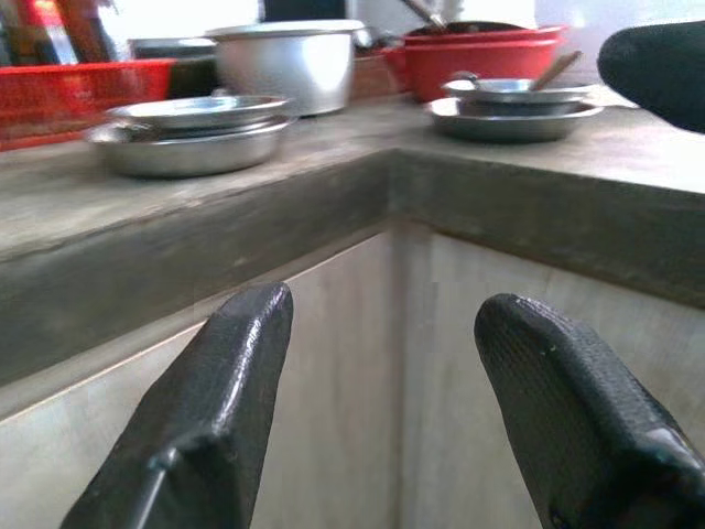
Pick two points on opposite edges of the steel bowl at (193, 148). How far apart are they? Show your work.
True span: about 15.7 cm
Edge pixels: (98, 152), (279, 145)
Span in the image = sqrt((279 - 98)^2 + (152 - 145)^2) = 181 px
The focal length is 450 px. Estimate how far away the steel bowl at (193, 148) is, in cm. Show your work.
Depth = focal length * true span / span in the image = 450 * 15.7 / 181 = 39.0 cm
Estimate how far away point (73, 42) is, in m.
0.54
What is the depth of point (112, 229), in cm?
28.1
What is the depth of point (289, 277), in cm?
41.0
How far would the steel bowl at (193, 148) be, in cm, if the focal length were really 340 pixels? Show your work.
Depth = focal length * true span / span in the image = 340 * 15.7 / 181 = 29.5 cm
